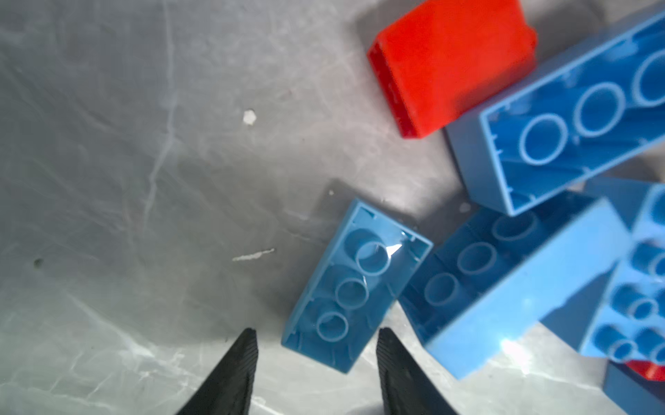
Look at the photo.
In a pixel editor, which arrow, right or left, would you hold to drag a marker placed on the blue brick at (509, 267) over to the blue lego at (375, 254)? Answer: left
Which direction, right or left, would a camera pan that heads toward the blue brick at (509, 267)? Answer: right
